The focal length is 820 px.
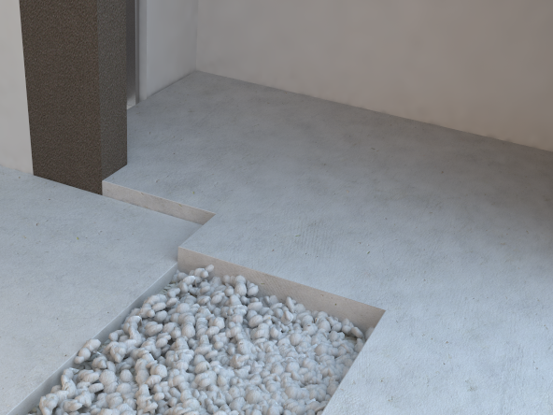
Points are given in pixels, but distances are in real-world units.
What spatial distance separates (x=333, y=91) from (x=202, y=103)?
0.62 metres

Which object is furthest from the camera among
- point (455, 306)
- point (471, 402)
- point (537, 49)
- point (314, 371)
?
point (537, 49)

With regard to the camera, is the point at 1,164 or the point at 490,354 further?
the point at 1,164

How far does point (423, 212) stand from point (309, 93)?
1.20 m

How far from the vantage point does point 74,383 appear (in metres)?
2.12

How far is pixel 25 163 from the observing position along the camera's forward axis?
3.17 m

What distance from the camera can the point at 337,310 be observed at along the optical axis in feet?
8.28

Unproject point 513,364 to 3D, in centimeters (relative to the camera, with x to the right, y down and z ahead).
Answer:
(65, 43, 227)

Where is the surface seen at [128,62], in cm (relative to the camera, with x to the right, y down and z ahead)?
(-66, -64, 379)

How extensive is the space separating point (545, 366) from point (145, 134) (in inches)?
75.1

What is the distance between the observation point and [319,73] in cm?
400

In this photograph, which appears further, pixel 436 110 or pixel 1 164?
pixel 436 110

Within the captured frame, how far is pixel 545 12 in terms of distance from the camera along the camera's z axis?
11.6 feet

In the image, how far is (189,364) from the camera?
225 cm

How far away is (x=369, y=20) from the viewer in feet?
12.5

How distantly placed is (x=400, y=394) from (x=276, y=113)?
6.44 feet

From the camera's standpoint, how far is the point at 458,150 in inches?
143

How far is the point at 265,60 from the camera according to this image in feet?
13.4

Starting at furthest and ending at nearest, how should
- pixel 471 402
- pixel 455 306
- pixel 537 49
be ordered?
pixel 537 49 > pixel 455 306 > pixel 471 402

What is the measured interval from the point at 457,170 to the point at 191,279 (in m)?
1.35

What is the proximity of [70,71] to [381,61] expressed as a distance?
1.52 m

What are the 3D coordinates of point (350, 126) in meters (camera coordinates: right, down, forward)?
(0.32, -0.35, 3.76)
